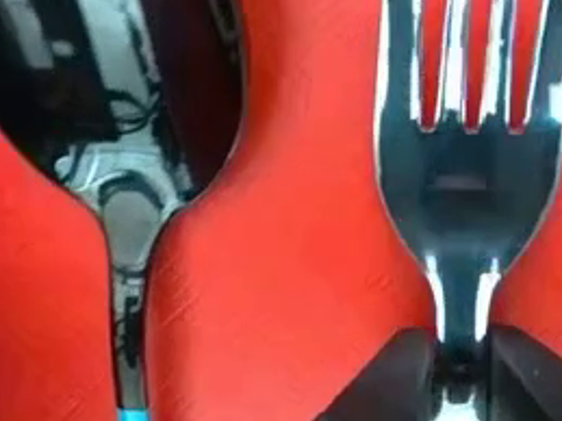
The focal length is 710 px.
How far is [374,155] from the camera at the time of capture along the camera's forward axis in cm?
10.8

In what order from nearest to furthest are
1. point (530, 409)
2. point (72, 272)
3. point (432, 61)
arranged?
point (530, 409), point (432, 61), point (72, 272)

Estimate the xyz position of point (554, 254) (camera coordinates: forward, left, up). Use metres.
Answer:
(0.105, -0.043, -0.007)

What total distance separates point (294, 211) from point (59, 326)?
4.7 cm

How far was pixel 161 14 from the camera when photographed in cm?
9.2

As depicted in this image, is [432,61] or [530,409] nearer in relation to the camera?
[530,409]

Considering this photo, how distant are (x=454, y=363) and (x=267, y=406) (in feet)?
0.124

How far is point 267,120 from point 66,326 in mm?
51

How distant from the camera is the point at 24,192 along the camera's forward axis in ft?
0.402

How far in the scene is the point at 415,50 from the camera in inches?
3.74

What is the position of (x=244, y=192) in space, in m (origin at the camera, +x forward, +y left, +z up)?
(0.114, 0.005, 0.003)

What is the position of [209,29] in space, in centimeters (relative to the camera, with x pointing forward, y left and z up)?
(9.4, 0.9, 2.3)

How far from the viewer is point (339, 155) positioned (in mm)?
109

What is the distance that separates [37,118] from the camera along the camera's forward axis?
10.1cm

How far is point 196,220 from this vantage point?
11.7 centimetres

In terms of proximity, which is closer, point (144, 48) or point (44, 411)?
point (144, 48)

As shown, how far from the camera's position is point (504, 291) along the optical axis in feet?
0.356

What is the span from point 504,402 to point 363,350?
0.105 feet

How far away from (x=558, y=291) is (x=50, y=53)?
0.265ft

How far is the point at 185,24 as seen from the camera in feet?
0.305

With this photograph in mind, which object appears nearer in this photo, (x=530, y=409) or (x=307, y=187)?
(x=530, y=409)

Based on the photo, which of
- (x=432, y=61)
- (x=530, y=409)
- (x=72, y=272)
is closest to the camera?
(x=530, y=409)

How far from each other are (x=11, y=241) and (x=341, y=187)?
57mm
